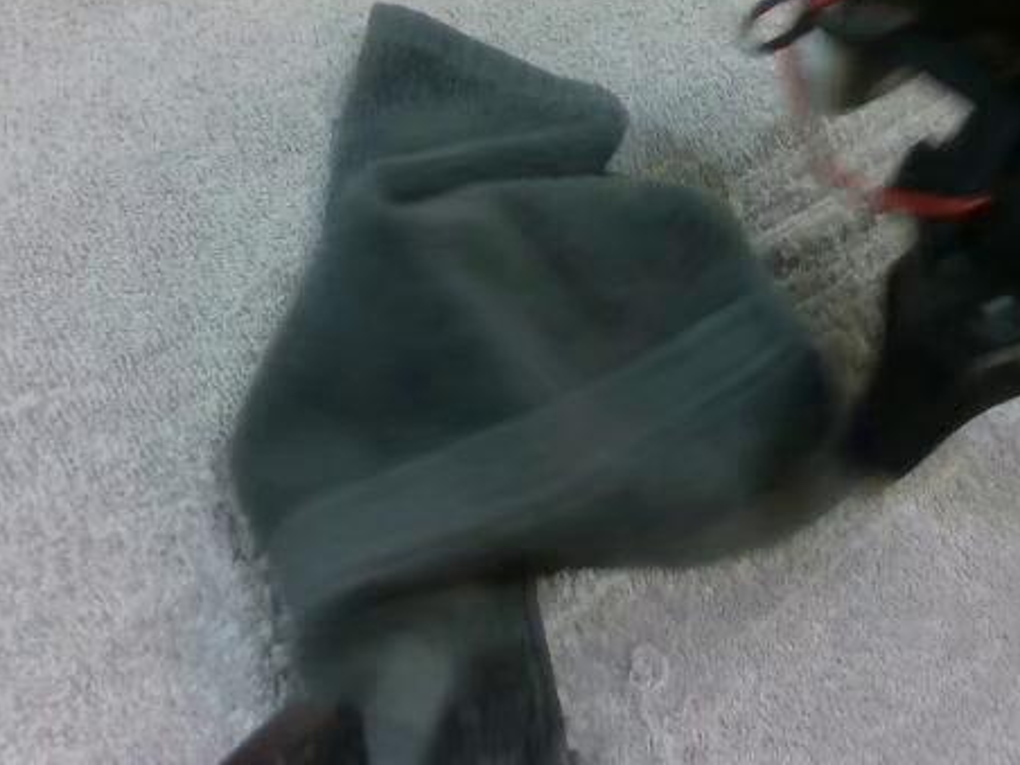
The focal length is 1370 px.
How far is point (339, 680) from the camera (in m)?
0.350
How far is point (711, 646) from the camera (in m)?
0.387
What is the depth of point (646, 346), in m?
0.428
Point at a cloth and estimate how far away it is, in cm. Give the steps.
Position in the image: (538, 364)
Edges: (271, 348), (797, 520)
Size in pixels = √((797 - 271)² + (520 - 348)²) = 553 px
Real size ≈ 16.3 cm
Distance from the camera = focal length × real size / size in pixels = 1370 × 16.3 / 553 = 40.4 cm
